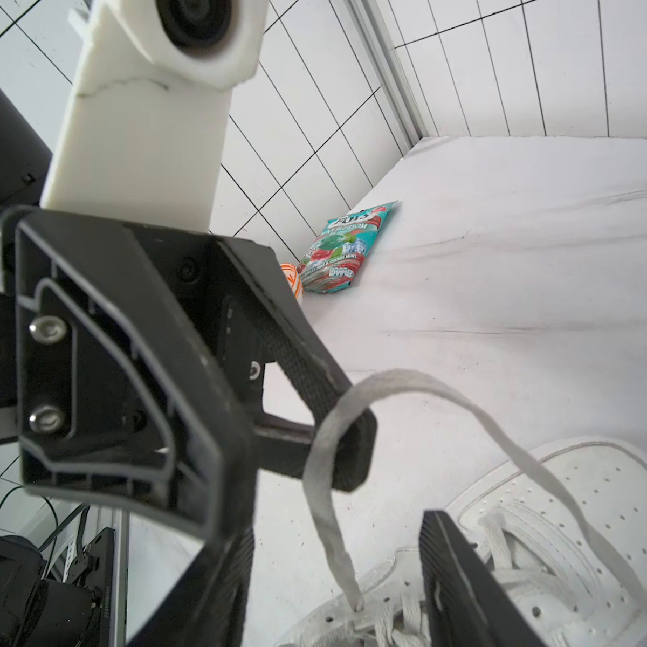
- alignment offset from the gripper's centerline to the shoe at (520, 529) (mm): right: 90 / down: 75
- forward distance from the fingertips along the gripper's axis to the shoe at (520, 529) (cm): 5
